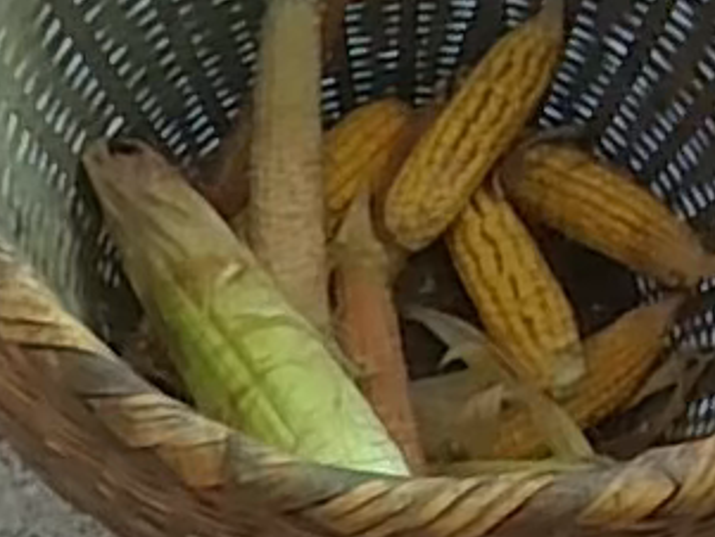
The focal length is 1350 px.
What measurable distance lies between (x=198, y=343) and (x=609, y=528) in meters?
0.26

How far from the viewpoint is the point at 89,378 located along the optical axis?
1.287 feet

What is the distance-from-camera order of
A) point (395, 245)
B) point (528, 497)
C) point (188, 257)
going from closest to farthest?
point (528, 497) < point (188, 257) < point (395, 245)

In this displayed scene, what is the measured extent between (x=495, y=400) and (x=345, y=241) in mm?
113

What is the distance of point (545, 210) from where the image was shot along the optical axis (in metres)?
0.72

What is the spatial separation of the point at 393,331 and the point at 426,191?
0.07 m

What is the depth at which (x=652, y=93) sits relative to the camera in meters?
0.71

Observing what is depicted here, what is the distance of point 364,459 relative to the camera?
55.2 cm

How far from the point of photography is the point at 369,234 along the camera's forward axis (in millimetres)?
691

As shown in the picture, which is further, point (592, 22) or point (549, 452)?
point (592, 22)

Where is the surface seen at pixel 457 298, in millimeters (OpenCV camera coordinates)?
(52, 15, 699)

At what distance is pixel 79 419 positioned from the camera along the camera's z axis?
39.9cm

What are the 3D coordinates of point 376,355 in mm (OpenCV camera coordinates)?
(9, 41, 641)

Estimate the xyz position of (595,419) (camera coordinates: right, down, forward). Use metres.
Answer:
(0.120, 0.076, 0.676)

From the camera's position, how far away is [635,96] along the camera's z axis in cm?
72.0

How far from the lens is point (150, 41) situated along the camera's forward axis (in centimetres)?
68.5

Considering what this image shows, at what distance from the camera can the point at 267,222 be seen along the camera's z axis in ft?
2.14

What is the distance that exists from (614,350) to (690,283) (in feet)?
0.17

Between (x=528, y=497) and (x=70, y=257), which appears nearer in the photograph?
(x=528, y=497)

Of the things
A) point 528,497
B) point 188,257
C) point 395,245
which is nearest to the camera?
point 528,497

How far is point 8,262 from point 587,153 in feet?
1.33

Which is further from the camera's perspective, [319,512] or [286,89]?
[286,89]

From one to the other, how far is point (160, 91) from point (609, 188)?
23.8 cm
